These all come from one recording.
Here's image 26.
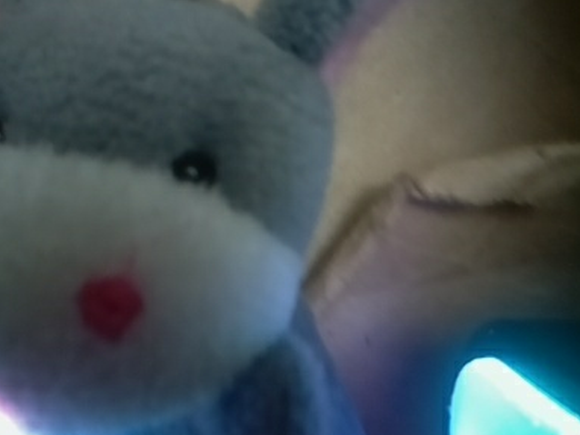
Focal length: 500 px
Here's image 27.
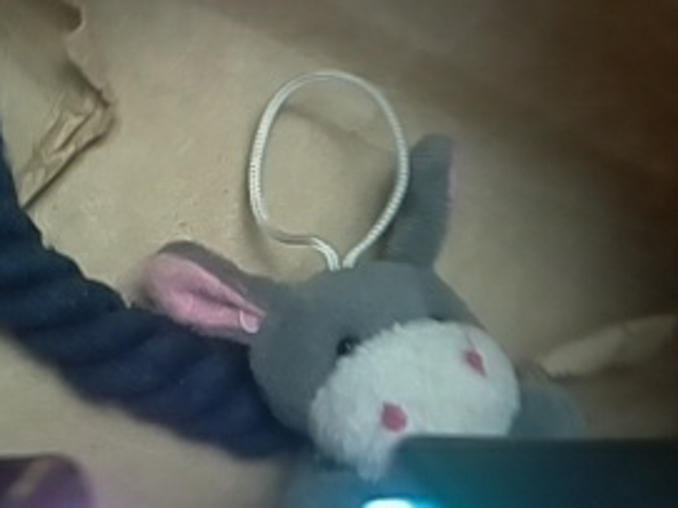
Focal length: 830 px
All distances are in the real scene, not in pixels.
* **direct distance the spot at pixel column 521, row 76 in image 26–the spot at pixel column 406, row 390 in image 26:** 2.2 in.
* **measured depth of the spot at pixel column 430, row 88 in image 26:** 3.3 in.
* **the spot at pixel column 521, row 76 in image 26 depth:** 3.4 in.
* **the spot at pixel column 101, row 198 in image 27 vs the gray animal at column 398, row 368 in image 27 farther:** The spot at pixel column 101, row 198 in image 27.
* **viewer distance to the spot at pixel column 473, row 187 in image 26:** 3.1 in.
